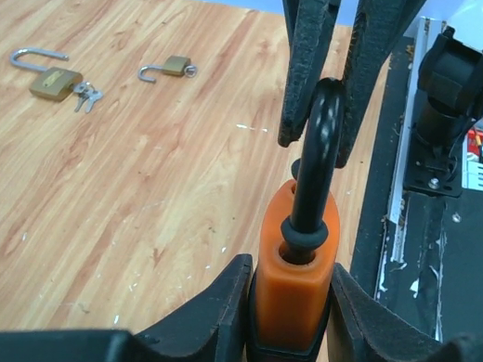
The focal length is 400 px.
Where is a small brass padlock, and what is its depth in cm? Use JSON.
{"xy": [177, 68], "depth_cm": 59.6}
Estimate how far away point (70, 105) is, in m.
0.551
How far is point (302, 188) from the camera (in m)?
0.087
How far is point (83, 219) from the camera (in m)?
0.449
